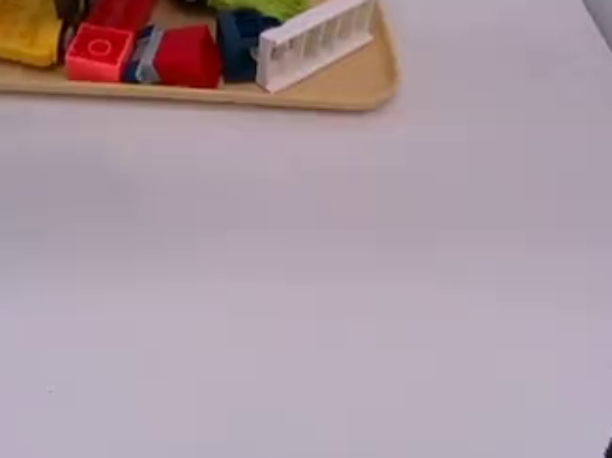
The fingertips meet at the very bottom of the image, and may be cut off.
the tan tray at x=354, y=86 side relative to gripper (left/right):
right
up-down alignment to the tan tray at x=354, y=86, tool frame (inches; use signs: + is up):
-3.2
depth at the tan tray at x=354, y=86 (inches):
18.9
